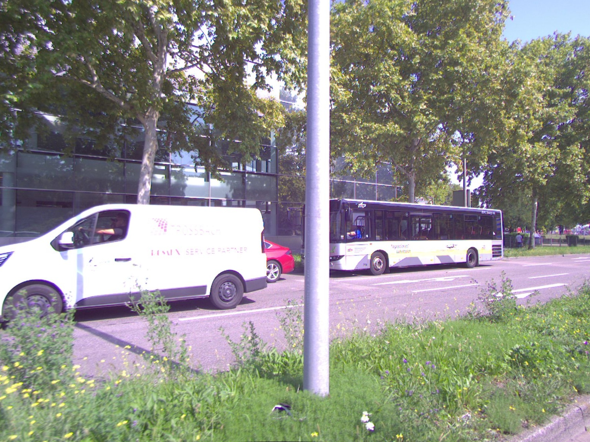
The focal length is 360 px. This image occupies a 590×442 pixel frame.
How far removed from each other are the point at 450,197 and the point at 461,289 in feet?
53.1

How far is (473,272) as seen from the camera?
13.7 m

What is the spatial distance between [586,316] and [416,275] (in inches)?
283

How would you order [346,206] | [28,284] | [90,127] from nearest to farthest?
[28,284]
[346,206]
[90,127]

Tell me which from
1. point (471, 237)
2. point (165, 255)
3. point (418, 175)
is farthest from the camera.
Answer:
point (418, 175)

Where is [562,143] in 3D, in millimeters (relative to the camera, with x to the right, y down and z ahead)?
(19775, -5494, 27579)

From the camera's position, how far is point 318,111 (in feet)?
8.25

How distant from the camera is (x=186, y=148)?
1890cm

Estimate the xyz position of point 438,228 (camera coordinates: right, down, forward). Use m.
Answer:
(7.15, 0.38, 18.36)

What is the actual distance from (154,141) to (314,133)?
39.8ft

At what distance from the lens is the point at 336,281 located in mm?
11031

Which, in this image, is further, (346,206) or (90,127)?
(90,127)

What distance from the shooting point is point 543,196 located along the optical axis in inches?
1270

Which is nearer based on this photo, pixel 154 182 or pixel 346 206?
pixel 346 206

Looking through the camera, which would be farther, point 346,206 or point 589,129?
point 589,129

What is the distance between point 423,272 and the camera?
13845mm

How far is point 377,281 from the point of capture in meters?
10.8

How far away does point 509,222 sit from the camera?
5694 centimetres

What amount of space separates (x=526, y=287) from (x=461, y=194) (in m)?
14.4

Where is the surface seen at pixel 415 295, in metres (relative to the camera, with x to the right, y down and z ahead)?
(2.75, 1.65, 8.43)

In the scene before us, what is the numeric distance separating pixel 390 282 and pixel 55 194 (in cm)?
1825

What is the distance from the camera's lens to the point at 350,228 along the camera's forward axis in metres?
13.4

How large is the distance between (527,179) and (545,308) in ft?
78.3
